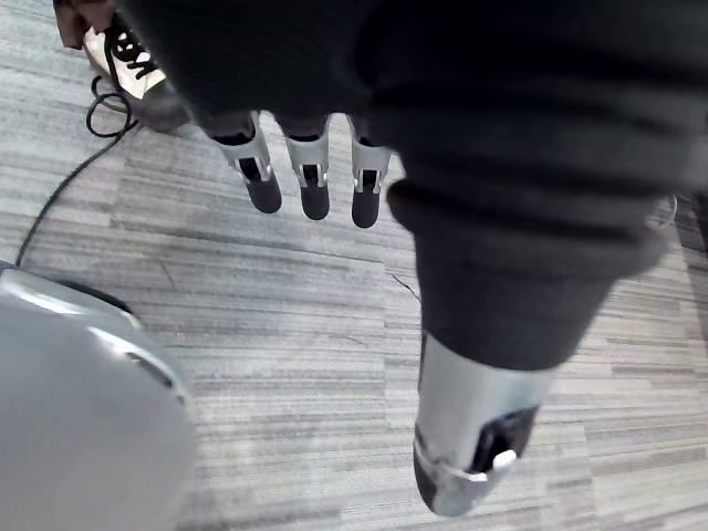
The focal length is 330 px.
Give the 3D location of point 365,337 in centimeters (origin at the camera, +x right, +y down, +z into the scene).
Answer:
(0.4, 9.7, 52.7)

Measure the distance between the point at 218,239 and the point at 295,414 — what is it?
0.894 feet

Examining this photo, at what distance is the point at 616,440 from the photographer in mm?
662

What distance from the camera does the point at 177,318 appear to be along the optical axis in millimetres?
445

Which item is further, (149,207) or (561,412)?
(561,412)

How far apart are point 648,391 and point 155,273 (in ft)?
3.175

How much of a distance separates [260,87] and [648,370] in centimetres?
96.7

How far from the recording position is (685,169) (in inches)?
1.69

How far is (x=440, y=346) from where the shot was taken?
77 mm

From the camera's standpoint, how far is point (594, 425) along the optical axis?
653mm

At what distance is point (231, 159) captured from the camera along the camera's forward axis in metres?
0.137

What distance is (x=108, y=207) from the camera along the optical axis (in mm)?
453

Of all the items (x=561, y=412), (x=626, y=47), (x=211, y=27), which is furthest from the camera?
(x=561, y=412)

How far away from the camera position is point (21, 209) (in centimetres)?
41.8

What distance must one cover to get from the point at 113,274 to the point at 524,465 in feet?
2.280

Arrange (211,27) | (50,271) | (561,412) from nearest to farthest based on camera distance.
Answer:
(211,27)
(50,271)
(561,412)

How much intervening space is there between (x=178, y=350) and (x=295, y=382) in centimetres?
15.8

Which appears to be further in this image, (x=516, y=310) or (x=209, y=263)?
(x=209, y=263)

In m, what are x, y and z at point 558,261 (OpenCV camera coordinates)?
(0.033, -0.003, 0.058)

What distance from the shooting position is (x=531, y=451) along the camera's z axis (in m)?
0.588

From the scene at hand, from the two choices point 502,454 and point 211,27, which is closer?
point 211,27

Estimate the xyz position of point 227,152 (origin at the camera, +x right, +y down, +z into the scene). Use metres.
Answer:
(-0.053, -0.048, 0.131)

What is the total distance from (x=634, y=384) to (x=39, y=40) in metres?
1.217
